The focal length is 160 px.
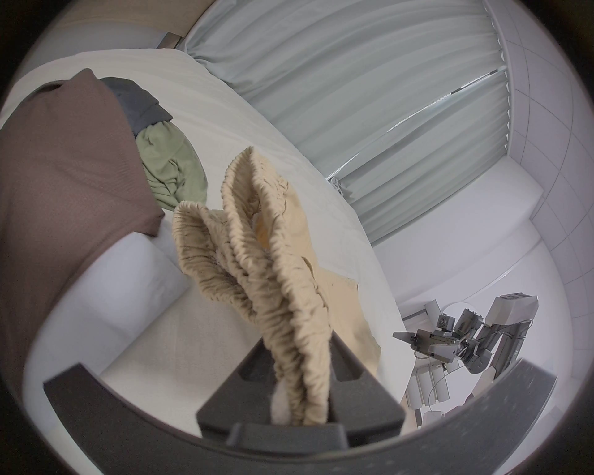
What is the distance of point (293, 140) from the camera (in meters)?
1.055

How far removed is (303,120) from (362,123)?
1.421 feet

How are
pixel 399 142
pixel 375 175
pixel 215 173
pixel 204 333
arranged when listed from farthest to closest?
pixel 375 175, pixel 399 142, pixel 215 173, pixel 204 333

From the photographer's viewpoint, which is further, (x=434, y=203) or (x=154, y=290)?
(x=434, y=203)

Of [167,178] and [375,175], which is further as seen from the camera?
[375,175]

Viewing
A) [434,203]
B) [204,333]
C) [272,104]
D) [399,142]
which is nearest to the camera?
[204,333]

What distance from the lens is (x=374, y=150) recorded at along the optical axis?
1141 mm

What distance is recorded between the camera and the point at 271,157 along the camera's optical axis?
51.4 centimetres

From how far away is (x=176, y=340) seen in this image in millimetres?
106

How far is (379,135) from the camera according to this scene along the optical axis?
1039mm

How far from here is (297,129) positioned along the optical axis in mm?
994

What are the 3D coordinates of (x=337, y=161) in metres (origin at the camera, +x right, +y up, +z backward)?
(0.335, 0.627, -1.225)

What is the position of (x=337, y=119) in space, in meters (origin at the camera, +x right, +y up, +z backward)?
(0.284, 0.827, -0.945)

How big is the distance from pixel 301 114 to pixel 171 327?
121.4 centimetres

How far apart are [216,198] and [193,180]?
59 millimetres

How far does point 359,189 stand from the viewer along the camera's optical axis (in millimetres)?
1461

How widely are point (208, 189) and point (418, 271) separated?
7.602ft

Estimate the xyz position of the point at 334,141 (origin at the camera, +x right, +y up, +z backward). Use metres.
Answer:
(0.285, 0.726, -1.088)

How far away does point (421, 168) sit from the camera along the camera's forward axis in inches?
50.55

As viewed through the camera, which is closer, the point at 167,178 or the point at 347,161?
the point at 167,178

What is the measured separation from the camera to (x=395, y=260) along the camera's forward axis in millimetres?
1929

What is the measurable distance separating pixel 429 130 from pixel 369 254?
1186mm

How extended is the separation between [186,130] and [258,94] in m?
0.863
